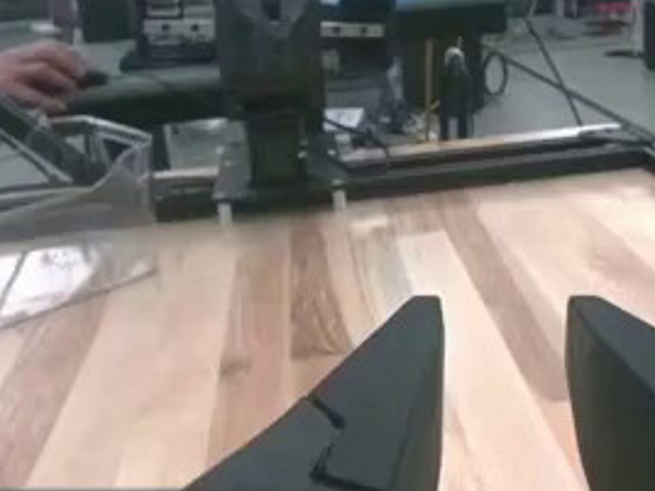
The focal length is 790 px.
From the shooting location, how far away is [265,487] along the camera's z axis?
0.06 meters

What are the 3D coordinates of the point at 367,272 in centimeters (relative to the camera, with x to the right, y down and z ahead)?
(3.3, 2.0, 61.2)

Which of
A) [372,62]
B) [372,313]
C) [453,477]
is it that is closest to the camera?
[453,477]

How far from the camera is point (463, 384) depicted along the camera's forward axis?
45.2 centimetres

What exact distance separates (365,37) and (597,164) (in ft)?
0.99

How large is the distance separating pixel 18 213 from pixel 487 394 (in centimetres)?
36.1

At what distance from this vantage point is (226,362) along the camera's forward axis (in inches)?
20.00

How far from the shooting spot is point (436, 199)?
2.469ft

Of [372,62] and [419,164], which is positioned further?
[419,164]

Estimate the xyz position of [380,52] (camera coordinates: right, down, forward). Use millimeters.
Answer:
(44, -156, 628)

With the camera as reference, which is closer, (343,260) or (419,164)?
(343,260)

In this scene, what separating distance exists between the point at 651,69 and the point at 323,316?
14.159 feet

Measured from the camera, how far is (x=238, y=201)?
2.466 ft

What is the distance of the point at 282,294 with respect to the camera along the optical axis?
593 mm

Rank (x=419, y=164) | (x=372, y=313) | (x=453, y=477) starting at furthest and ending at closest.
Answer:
(x=419, y=164) → (x=372, y=313) → (x=453, y=477)

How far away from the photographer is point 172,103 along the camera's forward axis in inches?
40.04

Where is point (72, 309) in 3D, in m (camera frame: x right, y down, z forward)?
(-0.183, 0.045, 0.608)

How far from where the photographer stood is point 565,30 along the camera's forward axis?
4552 mm

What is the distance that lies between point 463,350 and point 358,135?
0.45 metres

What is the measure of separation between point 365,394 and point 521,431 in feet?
1.16

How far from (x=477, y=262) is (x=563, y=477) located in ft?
0.83

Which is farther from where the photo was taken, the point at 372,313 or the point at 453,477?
the point at 372,313

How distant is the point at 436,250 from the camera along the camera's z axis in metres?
0.63
